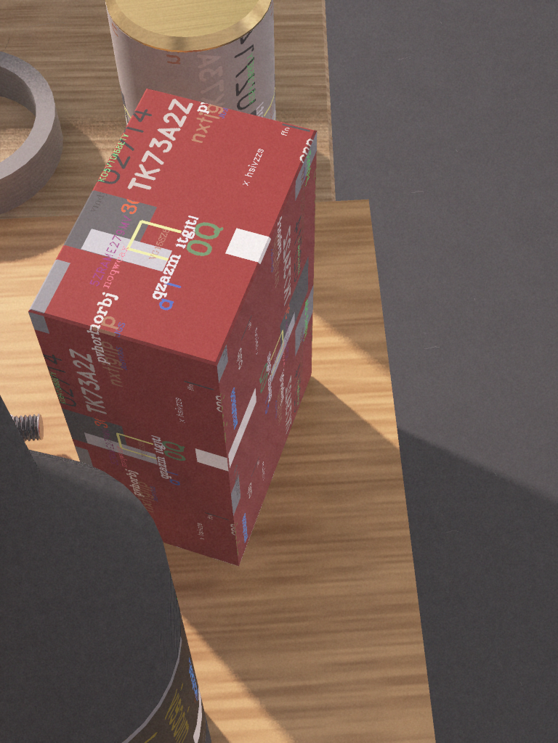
In this picture, how far from the camera is the box near column 188, row 315? Give it in centimetres.
37.3 cm
What is the true 3D distance from the box near column 188, row 315 to pixel column 22, row 458? Give it in centimetres.
13.6 cm
Could you estimate how far pixel column 434, row 390 is from the camera? Give it in centimetres.
154.4 cm
Depth of pixel column 519, row 276 from the viewer? Give it in centimetres.
163.2 cm
Which is farther away in this picture, pixel column 259, row 372 or pixel column 22, row 458?
pixel column 259, row 372
What's farther from the viewpoint: pixel column 120, row 590 or pixel column 122, row 196?
pixel column 122, row 196
How far does pixel column 227, row 199 lie from the point of view of this shot? Give it in centimetres.
39.5 cm
distance pixel column 434, row 390 and pixel column 227, row 199
Give it in centimetres.
117.2 cm
